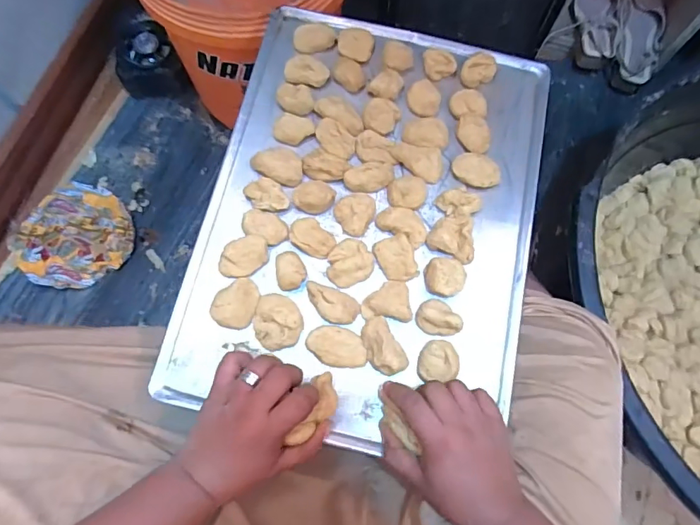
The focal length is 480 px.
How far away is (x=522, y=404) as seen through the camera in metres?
0.46

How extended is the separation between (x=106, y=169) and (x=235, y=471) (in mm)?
680

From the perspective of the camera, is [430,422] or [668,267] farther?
[668,267]

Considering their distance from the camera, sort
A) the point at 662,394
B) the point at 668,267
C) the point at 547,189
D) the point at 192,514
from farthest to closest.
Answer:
the point at 547,189 → the point at 668,267 → the point at 662,394 → the point at 192,514

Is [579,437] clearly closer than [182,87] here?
Yes

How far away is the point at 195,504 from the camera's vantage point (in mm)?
369

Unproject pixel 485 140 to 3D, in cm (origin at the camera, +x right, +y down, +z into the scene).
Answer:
(14.5, -13.1, 51.4)

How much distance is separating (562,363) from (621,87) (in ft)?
2.34

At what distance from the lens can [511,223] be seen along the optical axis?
19.67 inches

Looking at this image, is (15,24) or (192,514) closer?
(192,514)

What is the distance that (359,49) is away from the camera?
0.54 m

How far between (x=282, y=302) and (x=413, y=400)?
0.507 feet

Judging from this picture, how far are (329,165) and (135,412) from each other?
0.31 meters

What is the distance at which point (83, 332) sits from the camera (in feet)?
1.62

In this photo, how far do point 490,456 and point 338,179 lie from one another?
0.30m

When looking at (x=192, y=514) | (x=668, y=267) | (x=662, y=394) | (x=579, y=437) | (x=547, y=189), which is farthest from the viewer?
(x=547, y=189)

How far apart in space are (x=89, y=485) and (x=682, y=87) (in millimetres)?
852

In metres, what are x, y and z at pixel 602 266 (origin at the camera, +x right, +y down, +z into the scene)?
(0.429, 0.007, 0.812)

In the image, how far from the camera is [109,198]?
845mm

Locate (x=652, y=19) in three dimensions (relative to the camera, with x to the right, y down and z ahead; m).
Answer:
(0.586, -0.471, 0.926)

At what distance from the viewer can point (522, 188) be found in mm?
510

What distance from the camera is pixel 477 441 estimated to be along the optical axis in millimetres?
377

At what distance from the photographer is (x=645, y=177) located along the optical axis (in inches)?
33.02
